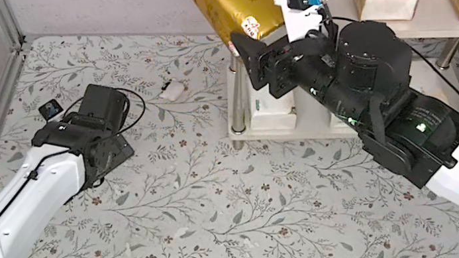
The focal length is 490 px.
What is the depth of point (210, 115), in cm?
109.0
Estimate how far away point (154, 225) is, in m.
0.93
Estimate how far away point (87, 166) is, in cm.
60.9
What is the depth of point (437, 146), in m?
0.48
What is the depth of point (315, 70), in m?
0.56
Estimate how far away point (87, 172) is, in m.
0.61
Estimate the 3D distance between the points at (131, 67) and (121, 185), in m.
0.32
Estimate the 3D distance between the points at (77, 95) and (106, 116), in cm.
46.7
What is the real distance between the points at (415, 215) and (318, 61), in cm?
53.8
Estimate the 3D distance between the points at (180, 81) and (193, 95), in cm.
4.8
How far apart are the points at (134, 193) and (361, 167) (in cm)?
46.1
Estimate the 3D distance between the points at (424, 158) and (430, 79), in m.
0.58
